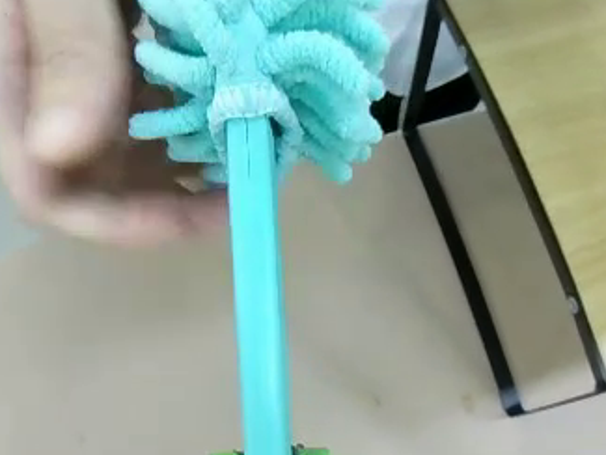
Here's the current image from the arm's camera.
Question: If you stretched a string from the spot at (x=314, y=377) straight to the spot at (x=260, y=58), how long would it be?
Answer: 12.3 inches

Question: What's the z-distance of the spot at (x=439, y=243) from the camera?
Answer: 17.5 inches

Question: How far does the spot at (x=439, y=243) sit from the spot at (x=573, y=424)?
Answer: 5.8 inches

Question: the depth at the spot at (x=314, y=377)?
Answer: 16.5 inches

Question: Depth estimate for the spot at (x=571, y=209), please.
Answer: 11.0 inches

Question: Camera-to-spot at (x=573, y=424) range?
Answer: 15.8 inches

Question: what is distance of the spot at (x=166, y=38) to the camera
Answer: 5.9 inches

